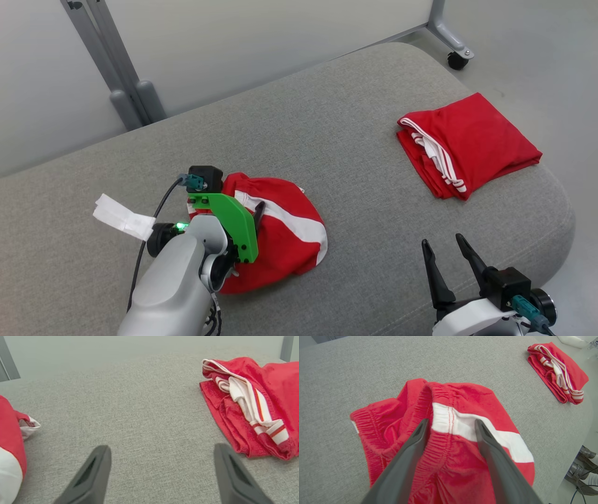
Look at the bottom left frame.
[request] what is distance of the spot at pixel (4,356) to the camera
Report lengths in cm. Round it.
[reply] The depth is 76 centimetres.
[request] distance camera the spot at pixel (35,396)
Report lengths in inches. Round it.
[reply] Somewhere near 15 inches.
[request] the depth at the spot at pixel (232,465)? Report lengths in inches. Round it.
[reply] Estimated at 4 inches.
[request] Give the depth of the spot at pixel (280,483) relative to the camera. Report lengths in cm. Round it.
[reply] About 22 centimetres from the camera.
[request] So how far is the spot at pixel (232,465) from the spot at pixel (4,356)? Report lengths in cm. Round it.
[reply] roughly 83 centimetres
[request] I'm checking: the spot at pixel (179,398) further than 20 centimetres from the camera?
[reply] yes
